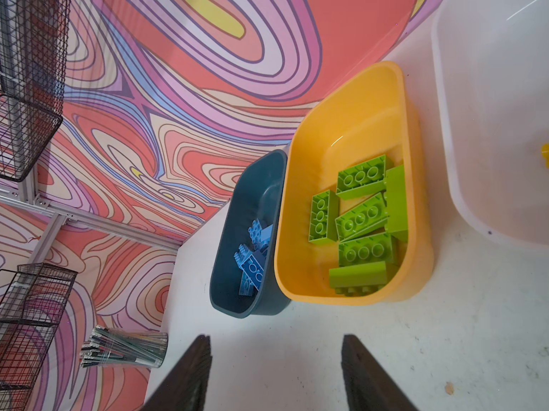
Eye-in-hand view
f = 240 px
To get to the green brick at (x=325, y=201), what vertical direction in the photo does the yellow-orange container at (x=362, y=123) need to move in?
down
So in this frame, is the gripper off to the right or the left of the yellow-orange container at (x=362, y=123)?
left
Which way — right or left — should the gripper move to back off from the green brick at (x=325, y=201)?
left
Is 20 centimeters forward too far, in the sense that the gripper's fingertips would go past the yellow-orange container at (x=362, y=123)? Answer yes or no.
no
